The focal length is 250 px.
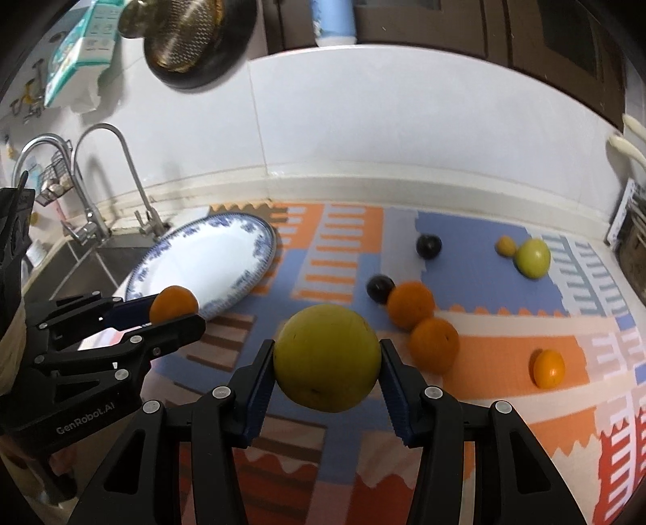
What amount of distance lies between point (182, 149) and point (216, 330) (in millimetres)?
374

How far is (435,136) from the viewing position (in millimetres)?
295

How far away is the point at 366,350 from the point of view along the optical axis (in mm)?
95

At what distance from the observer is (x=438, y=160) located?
319 millimetres

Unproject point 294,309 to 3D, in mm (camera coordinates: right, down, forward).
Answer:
(-30, 30, 234)

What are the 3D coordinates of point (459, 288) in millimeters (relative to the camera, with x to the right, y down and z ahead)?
(138, 11, 235)

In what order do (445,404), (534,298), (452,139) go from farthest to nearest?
(452,139)
(534,298)
(445,404)

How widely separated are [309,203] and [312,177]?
4.3cm

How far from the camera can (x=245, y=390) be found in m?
0.077

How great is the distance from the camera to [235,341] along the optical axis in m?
0.211

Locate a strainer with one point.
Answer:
[181, 37]

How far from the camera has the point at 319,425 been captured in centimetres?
15.4

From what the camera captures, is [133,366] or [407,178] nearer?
[133,366]

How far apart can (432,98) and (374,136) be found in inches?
4.23

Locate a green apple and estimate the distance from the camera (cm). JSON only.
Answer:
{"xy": [532, 257], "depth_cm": 21.7}

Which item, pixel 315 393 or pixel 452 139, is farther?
pixel 452 139

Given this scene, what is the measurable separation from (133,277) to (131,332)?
0.251m

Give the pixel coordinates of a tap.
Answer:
[133, 176]

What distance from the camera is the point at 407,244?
0.958 feet

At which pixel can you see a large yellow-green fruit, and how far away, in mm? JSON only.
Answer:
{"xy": [327, 357], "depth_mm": 91}

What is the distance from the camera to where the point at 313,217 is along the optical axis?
35.1 centimetres
